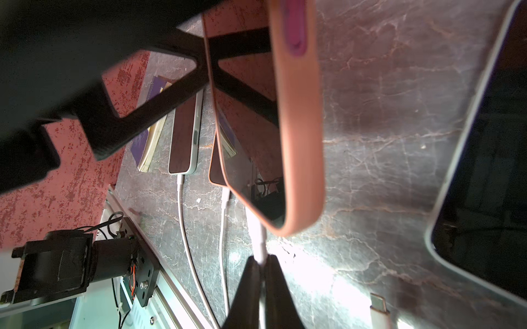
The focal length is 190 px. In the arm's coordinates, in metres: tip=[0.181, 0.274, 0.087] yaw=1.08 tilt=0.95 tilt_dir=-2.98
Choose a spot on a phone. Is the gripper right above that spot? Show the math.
Phone: pixel (189, 130)
Spot straight below the gripper: (321, 246)
Offset right in the picture: about -0.207 m
Offset up in the picture: about 0.143 m
Picture right, in the arm's axes = (cos(yaw), sin(yaw)) = (cos(1.08), sin(1.08)) = (0.471, 0.882)
Picture up, in the arm's axes = (-sin(yaw), cos(yaw)) = (-0.882, 0.471)
Move = offset right * picture right + offset up * picture up = -0.207 * (0.471, 0.882) + 0.143 * (-0.882, 0.471) = (-0.224, -0.115) m
Goal = tip + move = (0.181, 0.274) + (-0.224, -0.115) = (-0.043, 0.159) m
Distance to move = sqrt((-0.224)^2 + (-0.115)^2) = 0.252 m
Lined up (within 0.02 m)? 0.252 >= 0.02, so no
